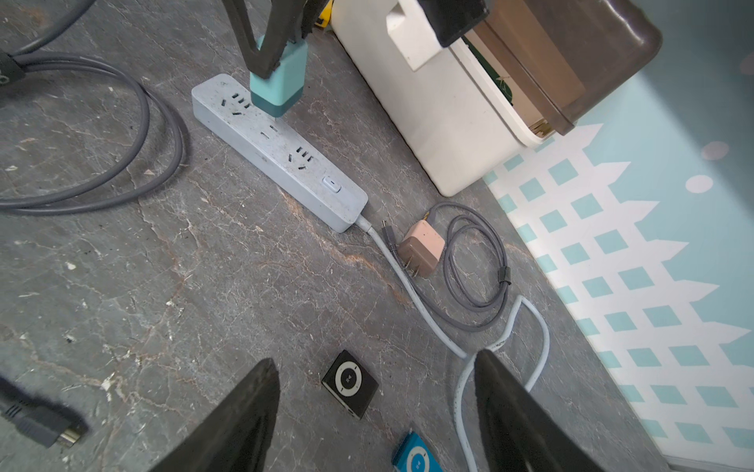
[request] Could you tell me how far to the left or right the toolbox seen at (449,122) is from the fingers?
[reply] right: 90 mm
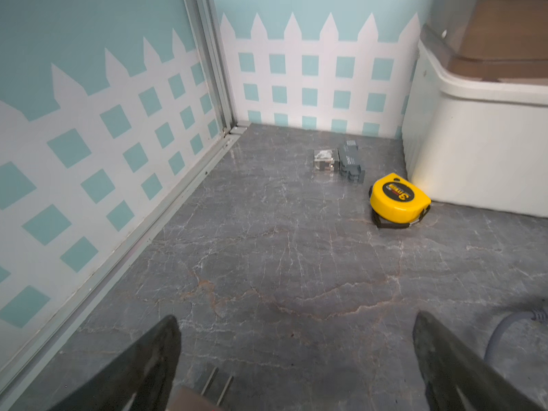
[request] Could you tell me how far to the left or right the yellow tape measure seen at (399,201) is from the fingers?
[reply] right: 113 mm
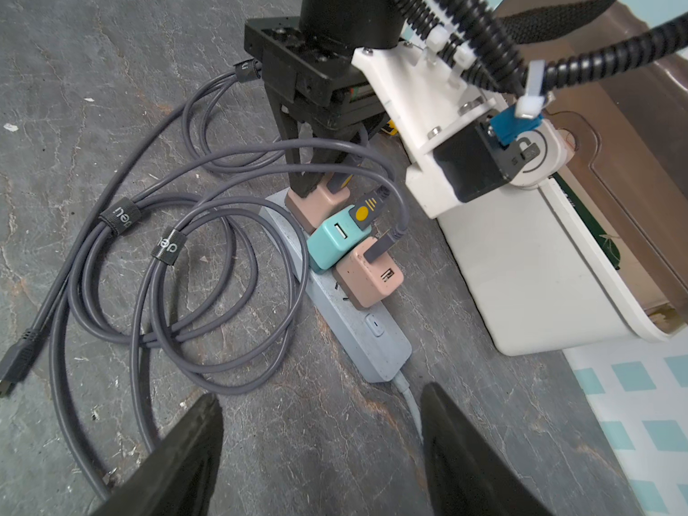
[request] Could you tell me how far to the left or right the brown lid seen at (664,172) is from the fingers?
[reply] right: 247 mm
